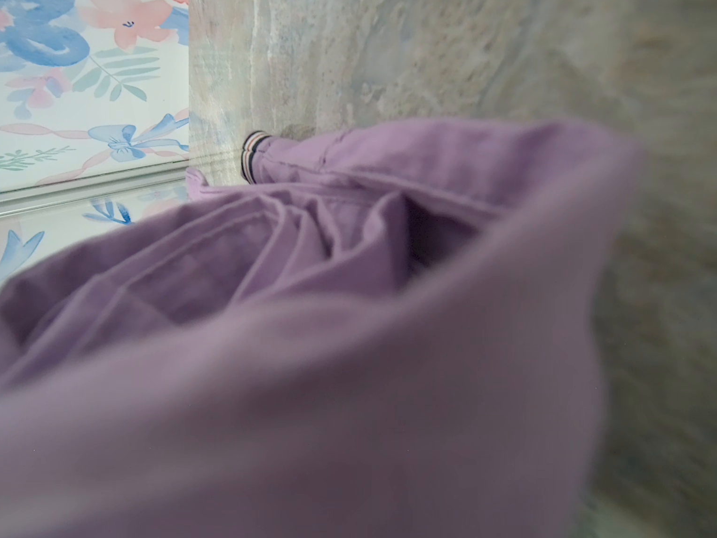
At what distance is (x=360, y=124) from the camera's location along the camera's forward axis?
10.2 centimetres

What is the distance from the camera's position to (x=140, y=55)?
321mm

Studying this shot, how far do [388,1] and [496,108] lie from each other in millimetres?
41

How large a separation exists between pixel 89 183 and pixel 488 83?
0.724 metres

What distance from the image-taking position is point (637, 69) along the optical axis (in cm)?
4.6

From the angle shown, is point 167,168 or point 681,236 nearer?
point 681,236

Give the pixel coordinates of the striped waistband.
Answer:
(250,157)

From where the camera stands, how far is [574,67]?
51 mm

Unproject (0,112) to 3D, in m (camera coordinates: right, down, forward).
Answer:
(-0.402, -0.164, 0.330)

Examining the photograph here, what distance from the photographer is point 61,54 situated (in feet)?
0.943

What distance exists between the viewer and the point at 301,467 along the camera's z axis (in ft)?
0.215

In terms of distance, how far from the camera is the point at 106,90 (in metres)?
0.354

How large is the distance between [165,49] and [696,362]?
439mm

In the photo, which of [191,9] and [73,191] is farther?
[73,191]

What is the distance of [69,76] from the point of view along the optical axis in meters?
0.316

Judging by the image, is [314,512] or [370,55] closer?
[314,512]

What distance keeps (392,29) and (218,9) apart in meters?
0.169

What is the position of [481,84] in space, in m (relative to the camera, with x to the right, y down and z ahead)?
(0.025, -0.034, 0.065)
